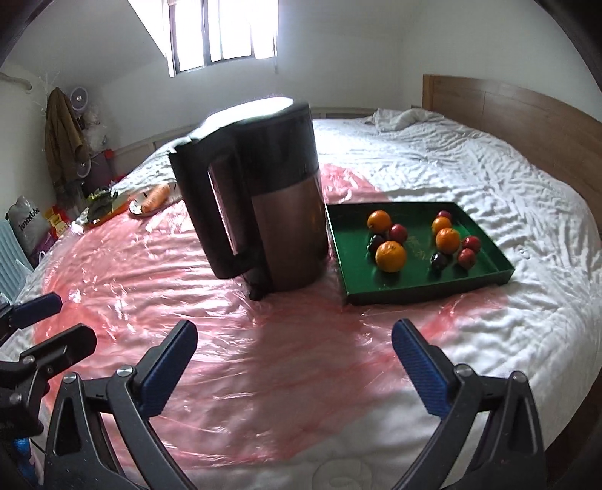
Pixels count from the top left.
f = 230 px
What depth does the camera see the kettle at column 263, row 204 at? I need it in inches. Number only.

9.3

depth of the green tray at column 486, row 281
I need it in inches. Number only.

10.1

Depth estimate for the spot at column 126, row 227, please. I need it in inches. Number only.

17.7

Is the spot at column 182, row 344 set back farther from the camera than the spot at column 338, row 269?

nope

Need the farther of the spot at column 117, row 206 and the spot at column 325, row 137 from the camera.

spot at column 325, row 137

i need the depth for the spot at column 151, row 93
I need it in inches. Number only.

56.6

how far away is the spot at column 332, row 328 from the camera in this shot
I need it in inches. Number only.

9.3

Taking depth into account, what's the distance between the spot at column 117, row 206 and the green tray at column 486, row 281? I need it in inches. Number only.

34.7

